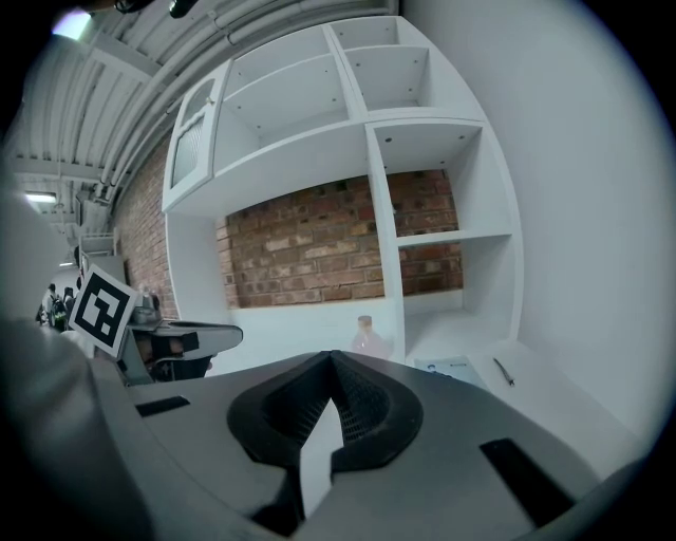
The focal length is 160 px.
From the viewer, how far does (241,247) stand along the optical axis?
67.9 centimetres

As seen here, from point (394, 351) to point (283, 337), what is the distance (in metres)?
0.36

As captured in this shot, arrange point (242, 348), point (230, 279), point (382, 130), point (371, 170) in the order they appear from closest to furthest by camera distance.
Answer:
1. point (382, 130)
2. point (371, 170)
3. point (242, 348)
4. point (230, 279)

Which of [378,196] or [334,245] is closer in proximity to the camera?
[378,196]

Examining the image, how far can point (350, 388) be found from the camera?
7.9 cm

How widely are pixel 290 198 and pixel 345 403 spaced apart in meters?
0.68

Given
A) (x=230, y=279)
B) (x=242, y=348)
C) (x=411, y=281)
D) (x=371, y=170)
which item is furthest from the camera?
(x=230, y=279)

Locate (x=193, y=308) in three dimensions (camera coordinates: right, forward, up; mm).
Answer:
(-543, 472, -139)

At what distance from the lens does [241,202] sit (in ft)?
1.70

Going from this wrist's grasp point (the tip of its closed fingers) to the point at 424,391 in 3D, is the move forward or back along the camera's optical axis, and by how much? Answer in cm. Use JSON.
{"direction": "back", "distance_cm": 5.4}

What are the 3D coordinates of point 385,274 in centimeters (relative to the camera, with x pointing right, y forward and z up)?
(13.2, 43.8, -0.8)

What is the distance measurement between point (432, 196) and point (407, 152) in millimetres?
246

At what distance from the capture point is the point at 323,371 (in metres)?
0.09

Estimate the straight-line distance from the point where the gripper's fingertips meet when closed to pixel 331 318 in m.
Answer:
0.46

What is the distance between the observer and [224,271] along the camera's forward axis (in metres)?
0.72

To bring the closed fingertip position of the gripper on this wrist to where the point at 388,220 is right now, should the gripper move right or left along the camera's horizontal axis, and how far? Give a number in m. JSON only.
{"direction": "right", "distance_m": 0.097}

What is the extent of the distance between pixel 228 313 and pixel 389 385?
2.602ft

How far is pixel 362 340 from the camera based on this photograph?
12.74 inches

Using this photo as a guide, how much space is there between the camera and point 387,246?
0.31m

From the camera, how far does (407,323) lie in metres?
0.44

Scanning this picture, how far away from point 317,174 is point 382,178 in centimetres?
26.5

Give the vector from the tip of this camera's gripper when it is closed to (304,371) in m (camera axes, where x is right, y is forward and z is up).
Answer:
(-0.011, -0.029, -0.001)

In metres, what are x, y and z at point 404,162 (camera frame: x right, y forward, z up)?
(0.188, 0.384, 0.311)

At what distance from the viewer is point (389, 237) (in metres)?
0.28

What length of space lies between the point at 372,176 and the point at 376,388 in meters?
0.41

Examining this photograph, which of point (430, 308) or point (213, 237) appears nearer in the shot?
point (430, 308)

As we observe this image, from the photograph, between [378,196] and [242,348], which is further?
[242,348]
